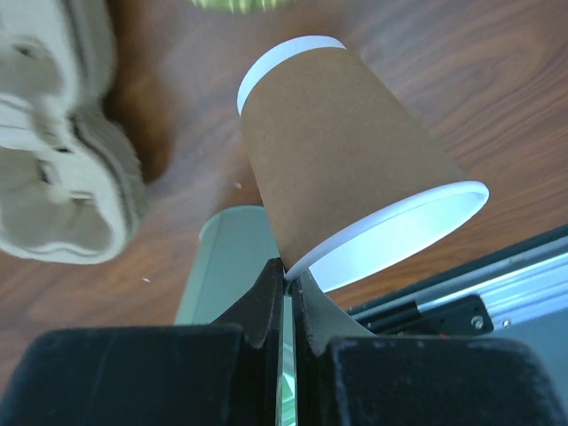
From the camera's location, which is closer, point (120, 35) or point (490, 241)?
point (120, 35)

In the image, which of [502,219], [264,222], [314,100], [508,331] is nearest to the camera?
[314,100]

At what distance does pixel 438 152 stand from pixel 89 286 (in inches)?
16.04

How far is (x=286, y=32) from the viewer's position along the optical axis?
0.796ft

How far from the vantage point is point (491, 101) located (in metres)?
0.271

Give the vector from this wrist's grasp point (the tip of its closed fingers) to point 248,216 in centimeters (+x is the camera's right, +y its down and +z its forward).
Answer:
(-3.6, -1.9, 16.5)

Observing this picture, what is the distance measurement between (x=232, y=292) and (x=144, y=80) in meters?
0.172

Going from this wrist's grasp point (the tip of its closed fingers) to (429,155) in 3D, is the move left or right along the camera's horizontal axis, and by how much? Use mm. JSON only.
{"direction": "right", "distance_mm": 46}

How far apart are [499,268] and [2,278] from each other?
21.85 inches

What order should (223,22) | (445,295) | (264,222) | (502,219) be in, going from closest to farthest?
(223,22) → (264,222) → (502,219) → (445,295)

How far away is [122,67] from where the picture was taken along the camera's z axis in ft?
0.839

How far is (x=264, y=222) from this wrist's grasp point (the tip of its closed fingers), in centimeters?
16.2

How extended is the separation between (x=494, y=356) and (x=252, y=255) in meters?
0.247

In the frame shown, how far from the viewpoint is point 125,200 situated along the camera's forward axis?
0.238 metres

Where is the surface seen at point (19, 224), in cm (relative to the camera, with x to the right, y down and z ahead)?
(-20.3, 0.4, 25.8)

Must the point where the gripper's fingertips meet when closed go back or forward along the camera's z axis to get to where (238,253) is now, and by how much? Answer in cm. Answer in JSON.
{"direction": "forward", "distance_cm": 12.5}

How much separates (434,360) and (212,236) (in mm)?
287

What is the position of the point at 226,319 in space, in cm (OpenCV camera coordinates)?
(-1.5, 2.4, 8.1)

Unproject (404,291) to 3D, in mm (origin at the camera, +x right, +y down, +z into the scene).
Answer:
(132, 85, 406)

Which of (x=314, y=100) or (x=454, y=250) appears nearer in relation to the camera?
(x=314, y=100)

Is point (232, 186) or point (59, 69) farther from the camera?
point (232, 186)

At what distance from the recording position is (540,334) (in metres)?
0.438

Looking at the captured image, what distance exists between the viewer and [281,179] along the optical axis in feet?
0.417

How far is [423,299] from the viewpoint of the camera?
0.408 meters

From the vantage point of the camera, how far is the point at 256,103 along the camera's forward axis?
0.487 feet

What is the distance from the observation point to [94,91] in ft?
0.674

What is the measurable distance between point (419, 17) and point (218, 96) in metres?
0.154
